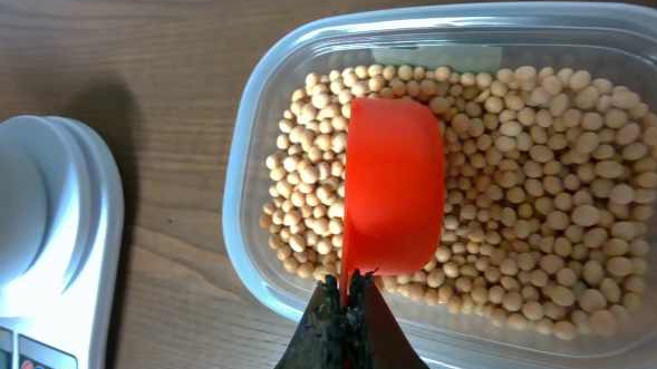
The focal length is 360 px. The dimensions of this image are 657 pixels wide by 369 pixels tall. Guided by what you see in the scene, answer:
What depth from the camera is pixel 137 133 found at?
0.893ft

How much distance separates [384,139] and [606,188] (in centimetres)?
7.8

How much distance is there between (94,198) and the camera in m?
0.243

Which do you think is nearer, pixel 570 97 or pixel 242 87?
pixel 570 97

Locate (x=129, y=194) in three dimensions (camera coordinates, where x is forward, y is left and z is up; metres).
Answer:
(0.269, 0.146, -0.007)

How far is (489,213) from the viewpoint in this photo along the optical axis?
134 millimetres

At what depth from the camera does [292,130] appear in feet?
0.512

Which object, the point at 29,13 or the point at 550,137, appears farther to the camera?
the point at 29,13

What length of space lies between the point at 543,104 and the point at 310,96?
0.299 ft

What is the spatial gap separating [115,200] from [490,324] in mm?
243

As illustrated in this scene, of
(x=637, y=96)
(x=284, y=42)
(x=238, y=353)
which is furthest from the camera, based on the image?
(x=238, y=353)

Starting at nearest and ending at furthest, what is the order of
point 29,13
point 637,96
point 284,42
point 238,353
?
point 637,96 < point 284,42 < point 238,353 < point 29,13

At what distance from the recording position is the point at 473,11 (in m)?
0.120

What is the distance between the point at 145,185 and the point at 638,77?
0.279 metres

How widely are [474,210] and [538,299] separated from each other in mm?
37

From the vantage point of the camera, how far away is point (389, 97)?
0.478ft

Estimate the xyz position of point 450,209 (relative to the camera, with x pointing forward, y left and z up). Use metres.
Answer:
(0.139, -0.047, -0.009)

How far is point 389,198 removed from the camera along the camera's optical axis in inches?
3.92

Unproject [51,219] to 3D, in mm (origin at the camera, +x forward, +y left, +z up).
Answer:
(236, 179, -22)

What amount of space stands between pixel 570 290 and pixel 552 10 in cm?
9.0

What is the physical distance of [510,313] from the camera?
125 millimetres

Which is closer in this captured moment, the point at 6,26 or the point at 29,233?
the point at 29,233

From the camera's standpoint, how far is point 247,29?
0.801 ft
